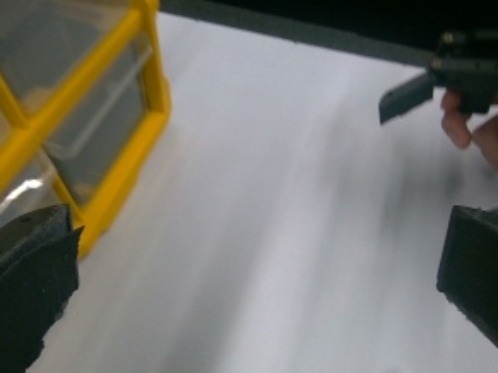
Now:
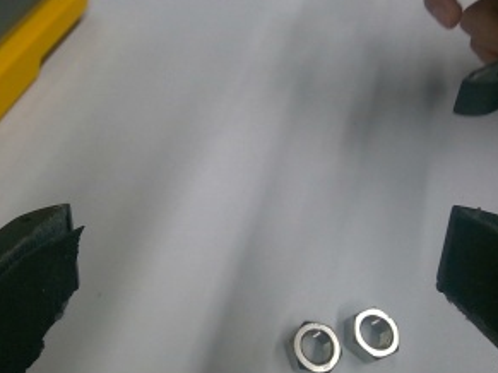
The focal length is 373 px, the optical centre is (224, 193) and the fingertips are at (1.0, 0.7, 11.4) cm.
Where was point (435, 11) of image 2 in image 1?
[451, 135]
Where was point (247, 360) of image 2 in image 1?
out of view
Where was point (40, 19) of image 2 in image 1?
[140, 139]
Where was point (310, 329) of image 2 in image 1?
out of view
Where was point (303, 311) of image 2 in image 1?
out of view
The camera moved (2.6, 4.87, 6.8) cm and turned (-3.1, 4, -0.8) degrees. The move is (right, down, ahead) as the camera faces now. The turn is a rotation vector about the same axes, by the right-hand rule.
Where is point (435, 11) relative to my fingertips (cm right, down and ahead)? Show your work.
Same point in image 1: (451, 135)
Lens distortion: small
Without the rotation = (451, 135) rotated by (3.1, -4, 0.8) degrees = (420, 120)
Shift in y = 120 - 11 = 109 px
Pixels from centre = 120 - 193 = -73 px
Depth = (focal length * move down - pixels from centre * move ahead) / shift = (373 * 4.87 - (-73) * 6.8) / 109 = (1816.51 - (-496.4)) / 109 = 2312.91 / 109 = 21.2 cm
Right of the camera ~ 12.1 cm
Down from the camera ~ -10.6 cm
Offset = (right, down, depth) - fingertips = (12.1, -10.6, 21.2) - (1.0, 0.7, 11.4) = (11.1, -11.3, 9.8) cm
Is that point where the fingertips would close? no
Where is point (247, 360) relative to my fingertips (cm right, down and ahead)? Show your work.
Same point in image 1: out of view, so can't triangulate
Depth ~ 16.7 cm
Right of the camera = (x - centre x) * depth / focal length = (247 - 224) * 16.7 / 373 = 1.0 cm
Down from the camera = (y - centre y) * depth / focal length = (360 - 193) * 16.7 / 373 = 7.5 cm
Offset = (right, down, depth) - fingertips = (1.0, 7.5, 16.7) - (1.0, 0.7, 11.4) = (0.0, 6.8, 5.3) cm
Is that point where the fingertips would close? no
